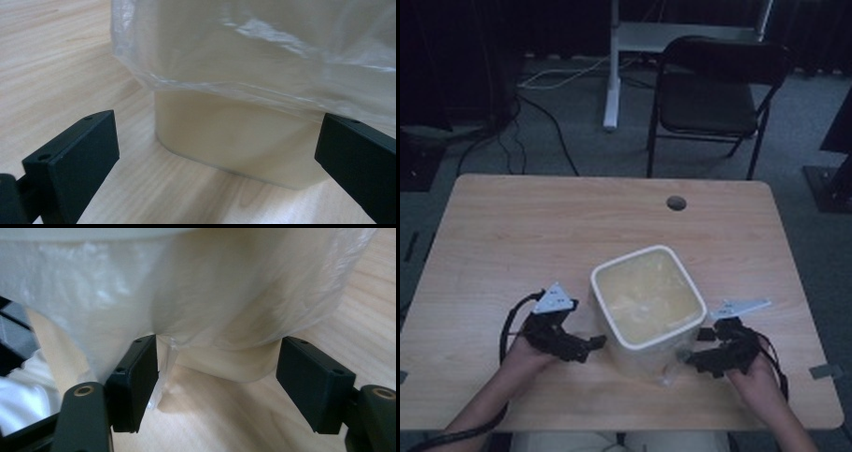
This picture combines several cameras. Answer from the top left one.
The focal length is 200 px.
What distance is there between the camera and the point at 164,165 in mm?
148

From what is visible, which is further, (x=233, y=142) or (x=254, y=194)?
(x=254, y=194)

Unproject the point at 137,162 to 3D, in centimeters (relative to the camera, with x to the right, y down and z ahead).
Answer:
(-4.3, 3.6, 14.6)

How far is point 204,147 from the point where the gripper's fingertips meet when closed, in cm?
2.6

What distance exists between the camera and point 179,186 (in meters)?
0.14

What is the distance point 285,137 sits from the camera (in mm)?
103

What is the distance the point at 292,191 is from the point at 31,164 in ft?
0.53

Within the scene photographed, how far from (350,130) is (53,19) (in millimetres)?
287

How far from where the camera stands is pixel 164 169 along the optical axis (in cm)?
14.6

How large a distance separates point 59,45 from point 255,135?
20.9 cm

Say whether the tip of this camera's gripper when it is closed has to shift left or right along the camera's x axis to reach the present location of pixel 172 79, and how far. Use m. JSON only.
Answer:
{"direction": "left", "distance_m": 0.022}

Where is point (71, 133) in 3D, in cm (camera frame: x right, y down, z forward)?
(-4.2, 0.7, 6.7)

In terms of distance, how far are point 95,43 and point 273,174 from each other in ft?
0.69

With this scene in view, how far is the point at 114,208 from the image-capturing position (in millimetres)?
125

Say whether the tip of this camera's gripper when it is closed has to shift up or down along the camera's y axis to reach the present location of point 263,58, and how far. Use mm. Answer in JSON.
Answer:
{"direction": "up", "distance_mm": 29}

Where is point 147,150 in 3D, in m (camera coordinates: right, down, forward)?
(-0.038, 0.029, 0.152)

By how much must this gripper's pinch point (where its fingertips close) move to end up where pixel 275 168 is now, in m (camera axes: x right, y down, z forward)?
(0.042, 0.029, 0.019)

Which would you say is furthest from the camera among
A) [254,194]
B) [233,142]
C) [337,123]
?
[254,194]

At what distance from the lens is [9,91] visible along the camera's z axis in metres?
0.16

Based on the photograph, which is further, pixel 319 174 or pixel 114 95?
pixel 114 95

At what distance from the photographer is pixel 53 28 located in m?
0.21

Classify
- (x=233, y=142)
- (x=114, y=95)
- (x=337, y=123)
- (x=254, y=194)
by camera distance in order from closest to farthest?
(x=337, y=123) < (x=233, y=142) < (x=254, y=194) < (x=114, y=95)

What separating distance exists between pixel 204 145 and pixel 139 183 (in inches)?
2.02

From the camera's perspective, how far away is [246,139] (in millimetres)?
114

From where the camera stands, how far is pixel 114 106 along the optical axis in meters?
0.17

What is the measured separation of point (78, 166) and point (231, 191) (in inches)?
4.37

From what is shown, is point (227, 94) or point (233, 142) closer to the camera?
point (227, 94)
